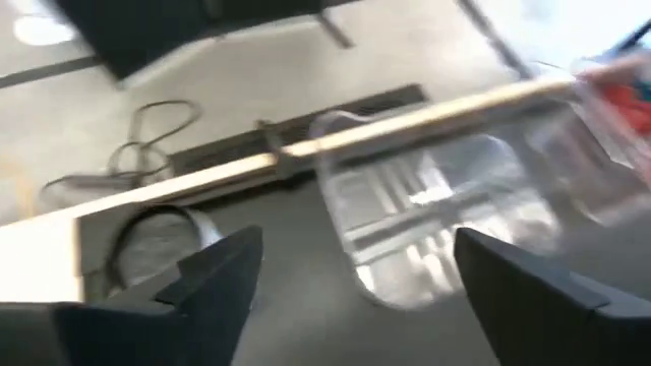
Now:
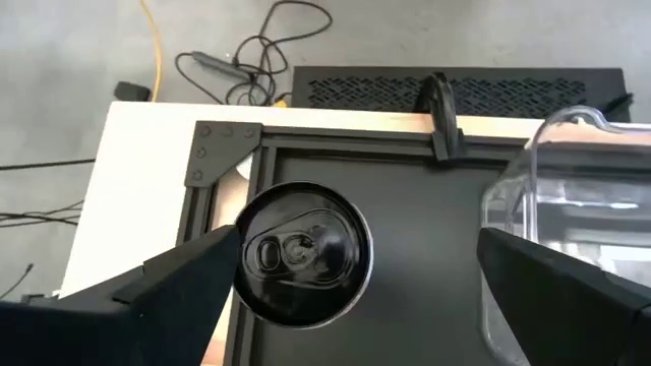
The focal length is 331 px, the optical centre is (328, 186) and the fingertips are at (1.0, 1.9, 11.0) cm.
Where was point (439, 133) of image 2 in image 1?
[279, 161]
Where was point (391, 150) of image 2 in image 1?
[250, 186]
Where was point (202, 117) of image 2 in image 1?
[78, 214]
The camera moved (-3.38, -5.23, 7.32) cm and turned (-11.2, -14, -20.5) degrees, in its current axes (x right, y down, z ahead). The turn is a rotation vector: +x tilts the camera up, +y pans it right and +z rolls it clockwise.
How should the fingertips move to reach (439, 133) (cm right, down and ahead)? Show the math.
In image 1: (279, 161)
Lens distortion: small
With the camera's turn undone = (279, 161) rotated by (11.2, 14, 20.5) degrees = (383, 94)
Shift in x = 383 - 439 = -56 px
Pixels from centre = 383 - 328 = 55 px
Depth = (focal length · move right - pixels from centre · move ahead) / shift = (331 · (-3.38) - 55 · 7.32) / (-56) = (-1118.78 - 402.6) / (-56) = -1521.38 / (-56) = 27.2 cm
Right of the camera = (x - centre x) · depth / focal length = (439 - 328) · 27.2 / 331 = 9.1 cm
Down from the camera = (y - centre y) · depth / focal length = (133 - 186) · 27.2 / 331 = -4.4 cm
Offset = (right, down, depth) - fingertips = (9.1, -4.4, 27.2) - (1.0, 1.9, 11.0) = (8.1, -6.3, 16.2) cm
Between the fingers? no
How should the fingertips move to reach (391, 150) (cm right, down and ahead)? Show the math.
In image 1: (250, 186)
Lens distortion: small
With the camera's turn undone = (250, 186) rotated by (11.2, 14, 20.5) degrees = (346, 109)
Shift in x = 346 - 391 = -45 px
Pixels from centre = 346 - 328 = 18 px
Depth = (focal length · move right - pixels from centre · move ahead) / shift = (331 · (-3.38) - 18 · 7.32) / (-45) = (-1118.78 - 131.76) / (-45) = -1250.54 / (-45) = 27.8 cm
Right of the camera = (x - centre x) · depth / focal length = (391 - 328) · 27.8 / 331 = 5.3 cm
Down from the camera = (y - centre y) · depth / focal length = (150 - 186) · 27.8 / 331 = -3.0 cm
Offset = (right, down, depth) - fingertips = (5.3, -3.0, 27.8) - (1.0, 1.9, 11.0) = (4.3, -4.9, 16.8) cm
Between the fingers? no
